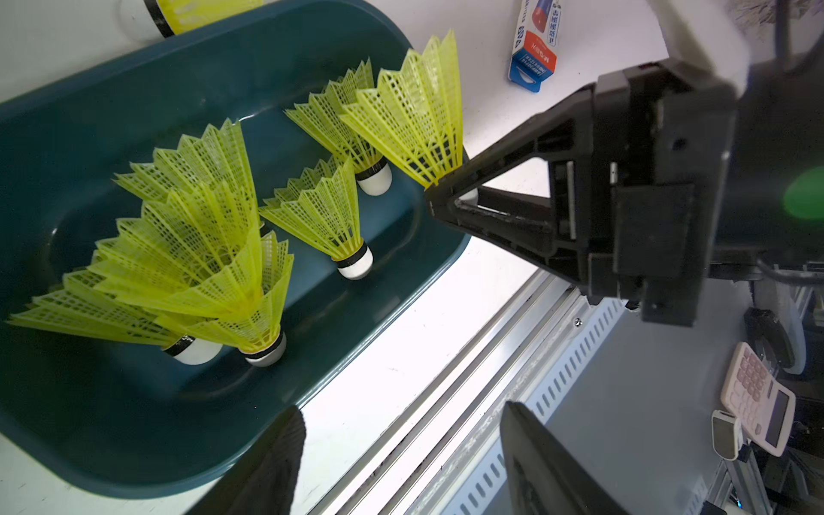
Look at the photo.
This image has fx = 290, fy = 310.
Prompt: What's the range from the camera to the box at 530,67?
Response: 30 centimetres

Prompt: How far away does the shuttlecock at 316,115 sit from the point where this was shot?
Response: 18 centimetres

Prompt: Point the gripper at the shuttlecock at 316,115: going by the camera picture, up or down?
Response: up

Prompt: Exercise: find the lateral displacement from the fingertips to the box.
Response: 13 centimetres to the right

